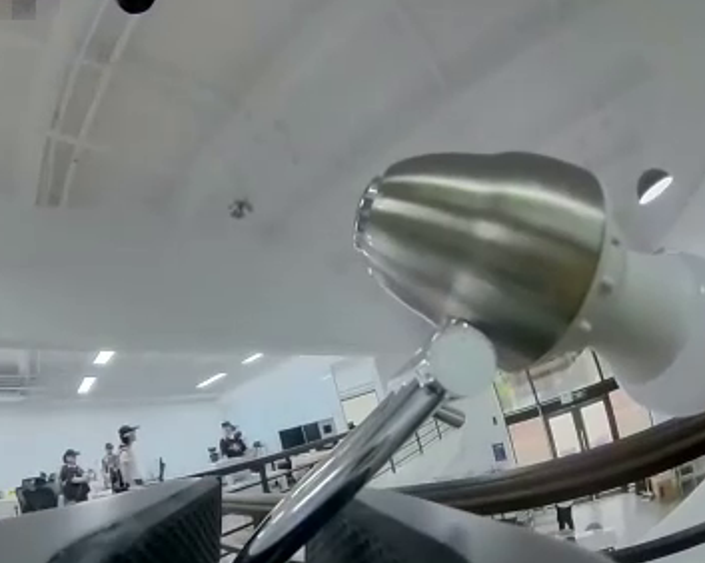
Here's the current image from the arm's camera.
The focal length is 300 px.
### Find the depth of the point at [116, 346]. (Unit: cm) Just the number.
193.6

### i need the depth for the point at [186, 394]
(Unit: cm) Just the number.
503.2

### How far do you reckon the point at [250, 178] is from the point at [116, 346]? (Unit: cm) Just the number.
210.9

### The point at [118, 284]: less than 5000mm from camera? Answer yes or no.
Yes

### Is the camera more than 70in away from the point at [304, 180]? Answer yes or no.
Yes

